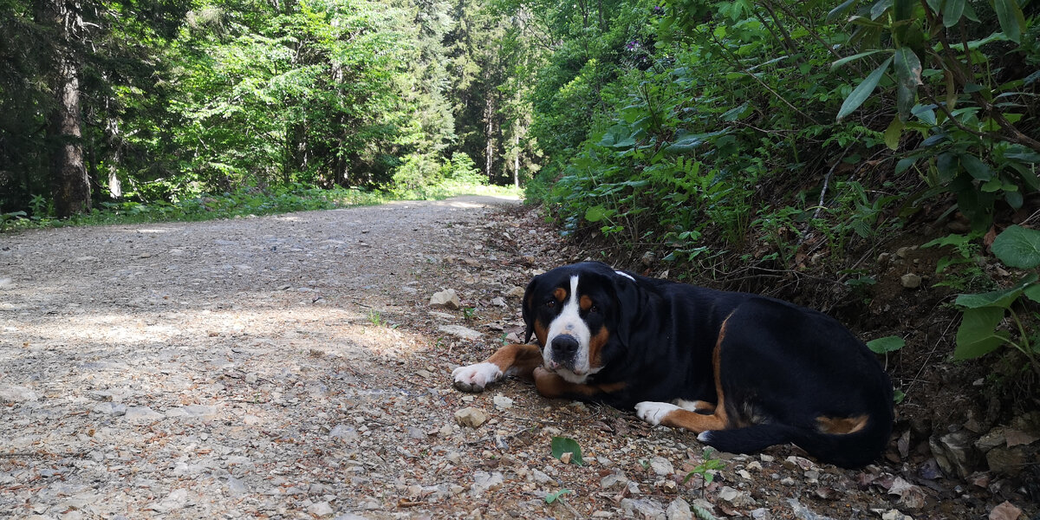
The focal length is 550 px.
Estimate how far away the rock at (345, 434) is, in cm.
253.3
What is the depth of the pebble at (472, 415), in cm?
284.4
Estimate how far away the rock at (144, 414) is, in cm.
242.0
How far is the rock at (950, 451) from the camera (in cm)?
260.0
